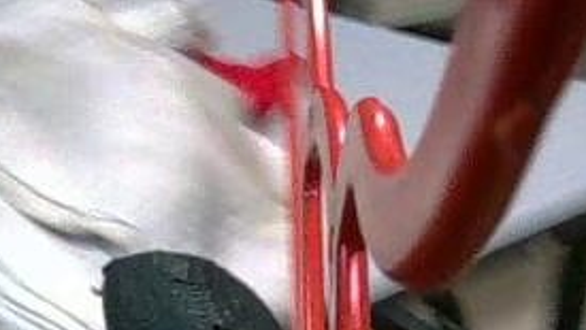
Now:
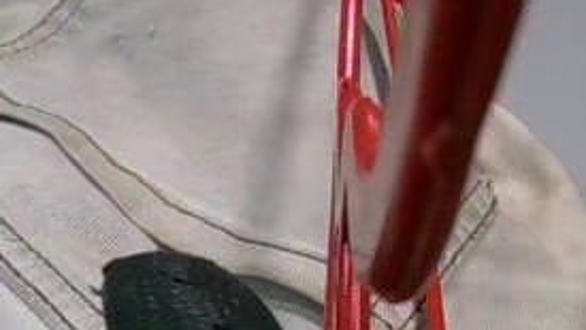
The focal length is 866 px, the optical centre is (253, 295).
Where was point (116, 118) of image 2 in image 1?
[24, 161]
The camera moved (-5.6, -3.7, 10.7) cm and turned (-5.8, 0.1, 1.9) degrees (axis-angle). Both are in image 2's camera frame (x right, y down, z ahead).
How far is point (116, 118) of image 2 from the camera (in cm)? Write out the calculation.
Same point in image 1: (24, 161)
Lens distortion: small
Without the rotation = (24, 161) rotated by (5.8, -0.1, -1.9) degrees = (12, 77)
Shift in x = 12 − 116 = -104 px
Pixels from centre = 12 − 253 = -241 px
Depth = (focal length × move right − pixels from centre × move ahead) ÷ shift = (866 × (-5.6) − (-241) × 10.7) ÷ (-104) = (-4849.6 − (-2578.7)) ÷ (-104) = -2270.9 ÷ (-104) = 21.8 cm
